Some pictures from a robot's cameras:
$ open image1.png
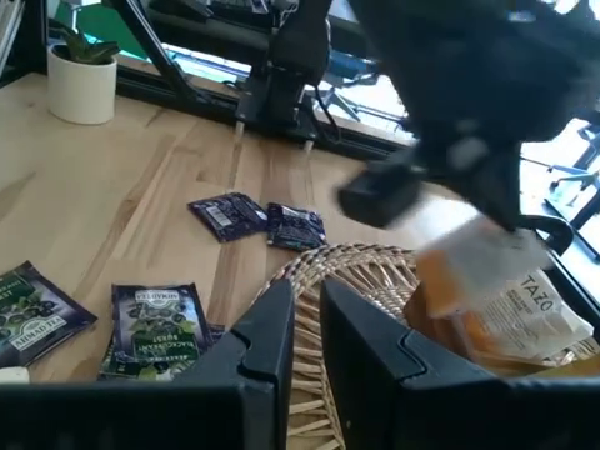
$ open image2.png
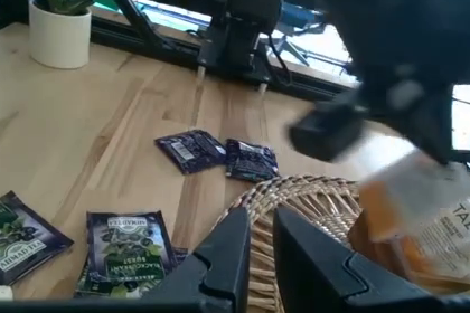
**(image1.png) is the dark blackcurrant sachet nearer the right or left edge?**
left

